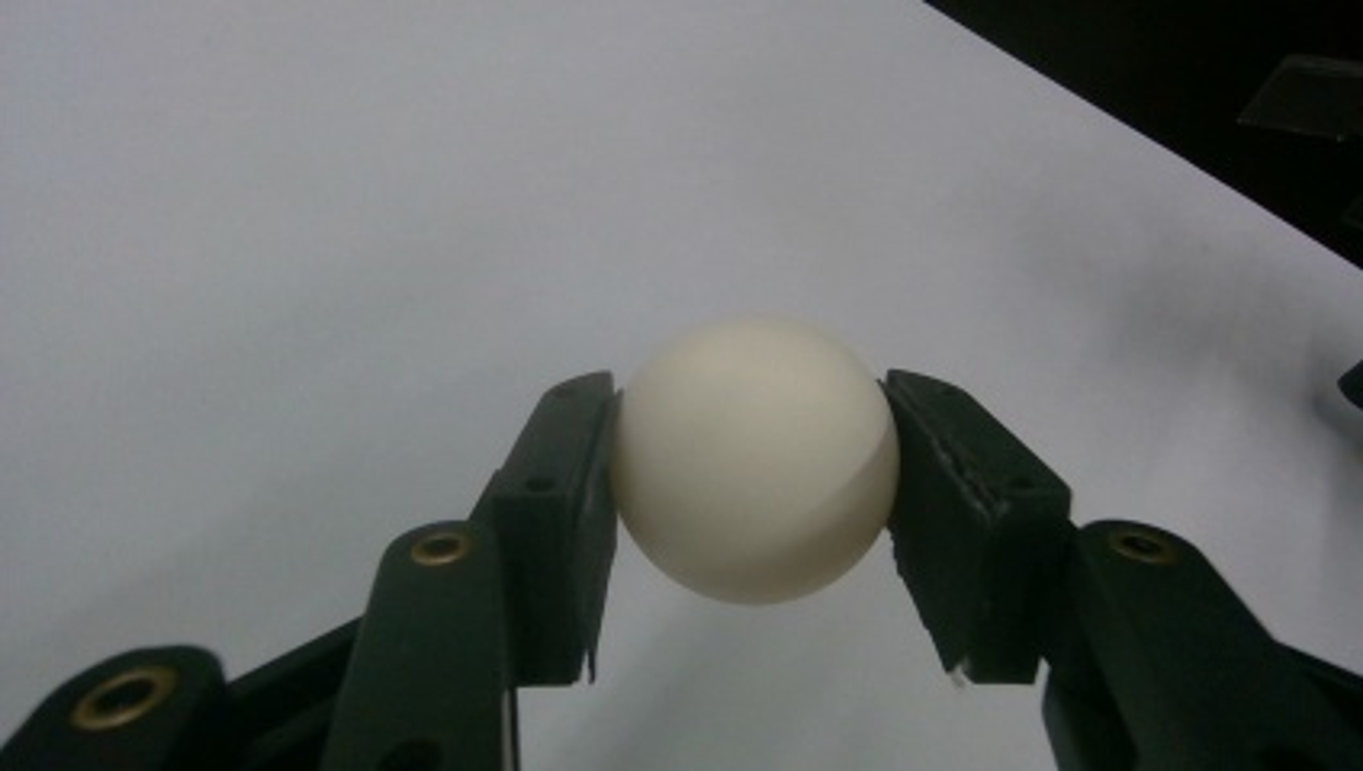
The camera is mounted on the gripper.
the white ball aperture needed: 3.4cm
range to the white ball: 7.2cm
